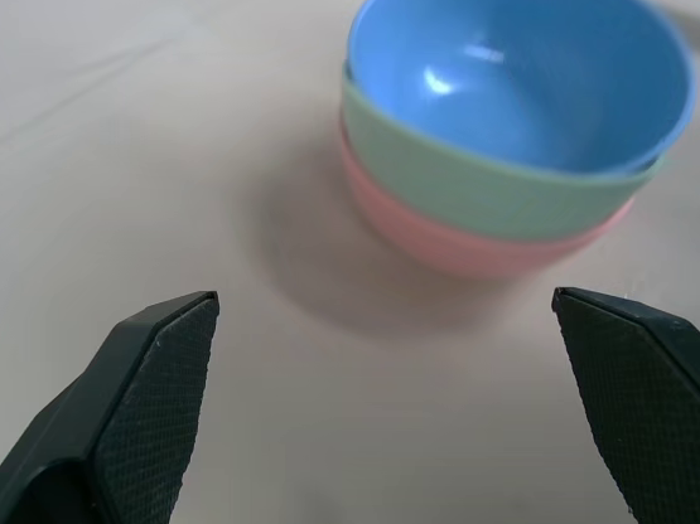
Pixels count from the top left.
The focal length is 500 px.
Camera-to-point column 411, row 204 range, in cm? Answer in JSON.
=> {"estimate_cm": 19}
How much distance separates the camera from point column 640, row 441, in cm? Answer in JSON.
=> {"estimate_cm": 7}
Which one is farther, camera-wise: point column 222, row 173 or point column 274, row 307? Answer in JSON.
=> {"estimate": "point column 222, row 173"}
